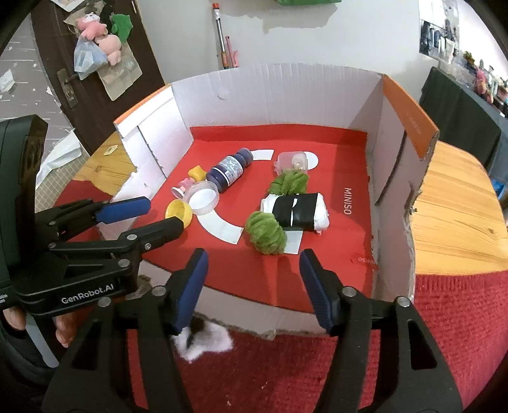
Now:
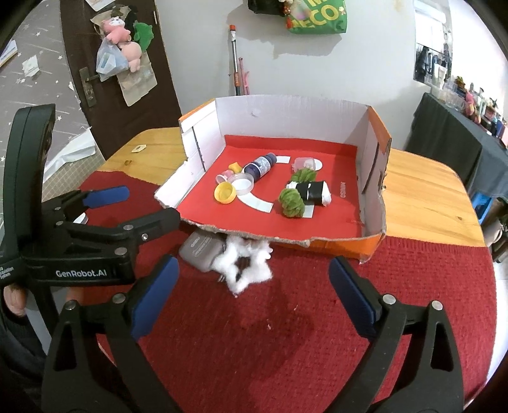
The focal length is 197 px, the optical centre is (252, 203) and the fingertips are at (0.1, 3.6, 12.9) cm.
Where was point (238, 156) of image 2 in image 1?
[208, 153]
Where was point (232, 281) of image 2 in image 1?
[183, 346]
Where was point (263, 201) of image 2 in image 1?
[230, 225]
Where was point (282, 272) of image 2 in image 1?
[249, 339]
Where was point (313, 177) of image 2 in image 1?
[303, 185]
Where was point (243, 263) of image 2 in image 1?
[196, 325]
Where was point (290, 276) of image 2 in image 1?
[260, 345]
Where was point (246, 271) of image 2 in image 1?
[200, 337]
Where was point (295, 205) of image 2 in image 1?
[269, 240]
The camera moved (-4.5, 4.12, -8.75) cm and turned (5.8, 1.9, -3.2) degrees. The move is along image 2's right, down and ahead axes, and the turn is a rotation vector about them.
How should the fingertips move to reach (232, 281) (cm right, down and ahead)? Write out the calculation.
In image 1: (183, 346)
Lens distortion: too large to triangulate
Depth ≈ 19.0 cm
Right of the camera ≈ -2.0 cm
Down from the camera ≈ 8.0 cm
From the fingertips = (right, down, depth) − fingertips = (-2.0, 8.0, 19.0) − (0.1, 3.6, 12.9) = (-2.1, 4.4, 6.1) cm
Would the fingertips close on that exact spot? no
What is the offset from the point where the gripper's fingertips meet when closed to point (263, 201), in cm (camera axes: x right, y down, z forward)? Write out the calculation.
In image 1: (230, 225)
Lens distortion: small
Corrected for the turn = (230, 225) rotated by (-5.8, -1.9, 3.2) degrees = (221, 244)
Shift in y = 244 − 201 = 43 px
Pixels from centre = 244 − 203 = 41 px
Depth = (focal length × move down − pixels from centre × move ahead) / shift = (197 × 4.12 − 41 × (-8.75)) / 43 = (811.64 − (-358.75)) / 43 = 1170.39 / 43 = 27.2 cm
Right of the camera = (x − centre x) × depth / focal length = (263 − 252) × 27.2 / 197 = 1.5 cm
Down from the camera = (y − centre y) × depth / focal length = (201 − 203) × 27.2 / 197 = -0.3 cm
From the fingertips = (right, down, depth) − fingertips = (1.5, -0.3, 27.2) − (0.1, 3.6, 12.9) = (1.4, -3.9, 14.3) cm
Would the fingertips close on that exact spot? no
